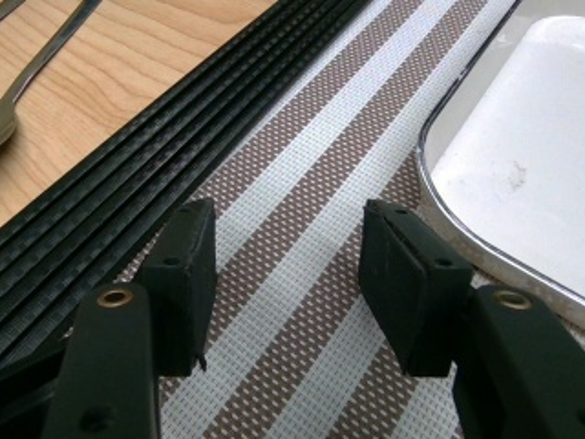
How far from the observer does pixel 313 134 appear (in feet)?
0.452

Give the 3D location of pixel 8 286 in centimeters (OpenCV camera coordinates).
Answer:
(-7.7, 1.8, 10.0)

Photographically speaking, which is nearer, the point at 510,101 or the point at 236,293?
the point at 236,293

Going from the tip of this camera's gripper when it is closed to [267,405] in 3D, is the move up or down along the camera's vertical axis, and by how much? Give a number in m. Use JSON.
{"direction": "down", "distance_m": 0.038}

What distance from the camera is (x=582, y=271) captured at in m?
0.119

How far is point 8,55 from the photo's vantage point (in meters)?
0.148

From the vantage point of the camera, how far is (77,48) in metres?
0.153

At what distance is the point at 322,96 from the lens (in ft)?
0.484

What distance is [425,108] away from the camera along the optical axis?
148 millimetres

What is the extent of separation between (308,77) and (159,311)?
0.113 metres

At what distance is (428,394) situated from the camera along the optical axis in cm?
9.9

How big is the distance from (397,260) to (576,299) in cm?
5.0

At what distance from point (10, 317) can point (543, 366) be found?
0.373 ft

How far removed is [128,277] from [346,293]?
0.060 m

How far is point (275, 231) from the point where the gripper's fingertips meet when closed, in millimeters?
7

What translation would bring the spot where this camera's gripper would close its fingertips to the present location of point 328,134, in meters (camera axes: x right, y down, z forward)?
(0.013, -0.036, 0.026)

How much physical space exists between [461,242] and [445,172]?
3.4cm

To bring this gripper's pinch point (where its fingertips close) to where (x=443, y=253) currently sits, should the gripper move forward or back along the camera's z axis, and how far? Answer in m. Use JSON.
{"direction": "back", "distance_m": 0.041}

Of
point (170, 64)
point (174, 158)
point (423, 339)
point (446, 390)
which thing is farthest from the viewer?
point (170, 64)

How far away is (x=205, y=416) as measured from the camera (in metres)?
0.092

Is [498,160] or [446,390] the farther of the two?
[498,160]

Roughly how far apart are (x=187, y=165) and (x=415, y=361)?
88 mm

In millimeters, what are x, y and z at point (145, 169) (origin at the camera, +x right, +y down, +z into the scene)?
(-47, -16, 123)

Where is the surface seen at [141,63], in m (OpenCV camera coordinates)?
(-0.059, -0.061, 0.151)

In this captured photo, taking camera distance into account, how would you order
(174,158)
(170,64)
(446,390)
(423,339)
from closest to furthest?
(423,339) → (446,390) → (174,158) → (170,64)

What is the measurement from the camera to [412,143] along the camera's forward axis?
0.456ft

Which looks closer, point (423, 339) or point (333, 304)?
point (423, 339)
